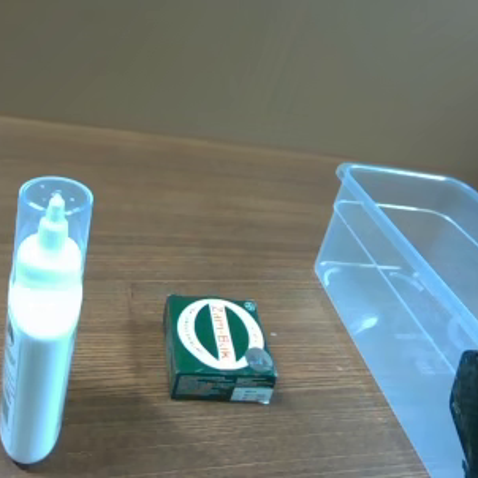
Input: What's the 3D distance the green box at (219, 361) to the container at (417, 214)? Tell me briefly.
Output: The distance from the green box at (219, 361) to the container at (417, 214) is 244 millimeters.
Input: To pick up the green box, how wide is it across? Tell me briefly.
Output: The width across the green box works out to 63 millimeters.
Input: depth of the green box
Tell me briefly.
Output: From the lens, the green box is about 303 millimeters away.
